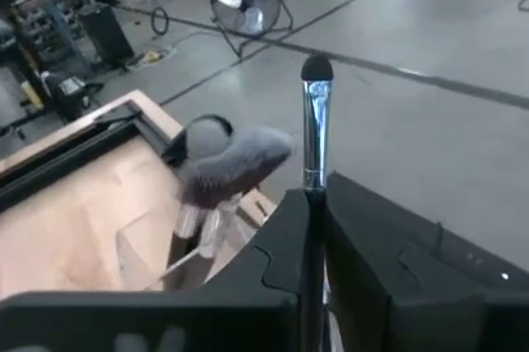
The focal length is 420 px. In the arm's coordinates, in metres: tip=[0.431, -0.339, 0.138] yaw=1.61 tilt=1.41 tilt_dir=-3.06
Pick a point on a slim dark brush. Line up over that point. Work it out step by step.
Slim dark brush: pixel (315, 132)
Spot straight below the gripper: (315, 204)
Error right in the image ≈ 0.005 m
Error up in the image ≈ 0.000 m
Image right, in the arm's axes = (cos(yaw), sin(yaw)) = (cos(1.61), sin(1.61)) = (-0.039, 0.999)
Image up, in the arm's axes = (-sin(yaw), cos(yaw)) = (-0.999, -0.039)
Move = error right × image right + error up × image up = 0.005 × (-0.039, 0.999) + 0.000 × (-0.999, -0.039) = (0.000, 0.005) m
New position = tip + move = (0.431, -0.339) + (0.000, 0.005) = (0.431, -0.334) m
Distance to move = √(0.000² + 0.005²) = 0.005 m
Already lined up (within 0.02 m)? 0.005 < 0.02, so yes
